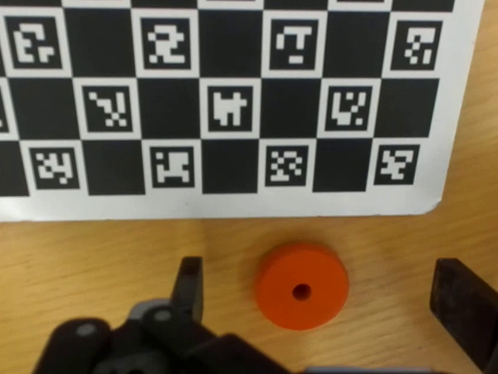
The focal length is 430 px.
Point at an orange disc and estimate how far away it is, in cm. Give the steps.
Location: (302, 277)
Edges: (254, 286), (348, 286)
Apparent size = 348 - 254 = 94 px
Real size: about 3.7 cm
Depth = focal length * real size / apparent size = 430 * 3.7 / 94 = 16.9 cm
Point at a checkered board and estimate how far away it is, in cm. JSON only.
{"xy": [58, 109], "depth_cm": 13.9}
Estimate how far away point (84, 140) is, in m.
0.144
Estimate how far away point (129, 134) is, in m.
0.144
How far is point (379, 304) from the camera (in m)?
0.183
